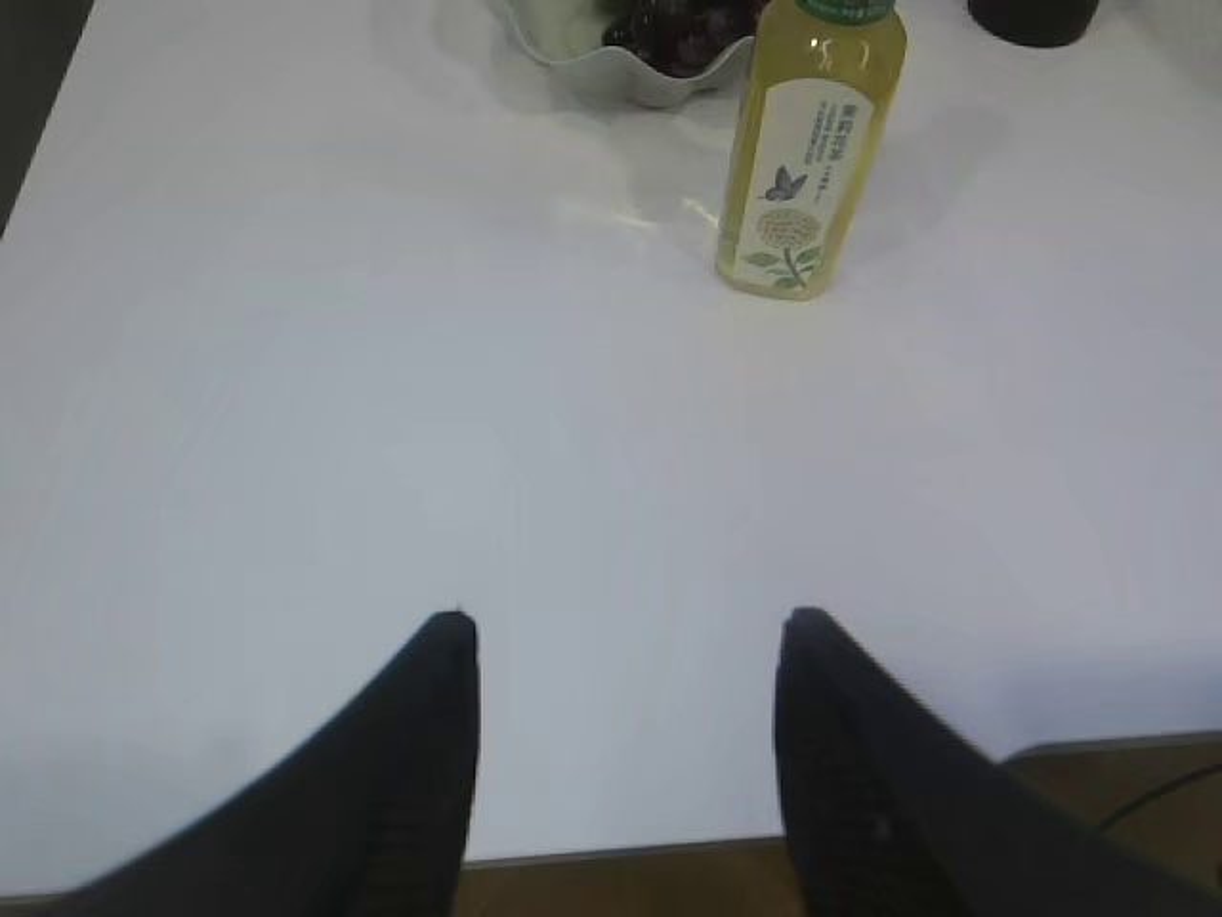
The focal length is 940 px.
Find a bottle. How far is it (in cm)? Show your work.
Position in the image: (806, 146)
Edge pixels: (738, 127), (873, 159)
Apparent size = √((873 − 738)² + (159 − 127)²) = 139 px
Real size ≈ 5.8 cm
Depth = focal length × real size / apparent size = 940 × 5.8 / 139 = 39.2 cm
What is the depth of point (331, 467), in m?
0.399
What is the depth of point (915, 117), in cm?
56.0
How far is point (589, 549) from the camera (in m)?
0.385
